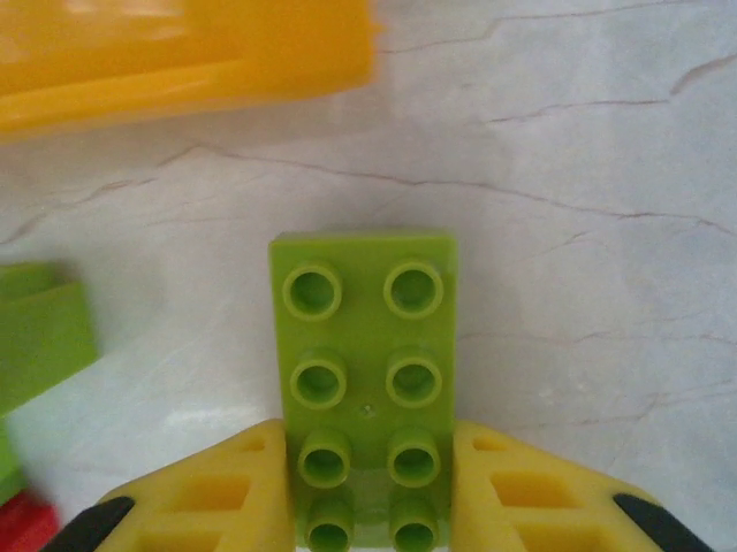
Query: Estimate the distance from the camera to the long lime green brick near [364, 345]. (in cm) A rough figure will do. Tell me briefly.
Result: About 8cm.
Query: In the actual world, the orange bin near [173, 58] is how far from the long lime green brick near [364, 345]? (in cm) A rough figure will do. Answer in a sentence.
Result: It's about 5cm.
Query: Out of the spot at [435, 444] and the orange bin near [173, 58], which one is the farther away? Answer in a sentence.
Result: It's the spot at [435, 444].
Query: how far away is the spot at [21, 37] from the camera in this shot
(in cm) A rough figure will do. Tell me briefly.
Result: Roughly 5cm from the viewpoint.
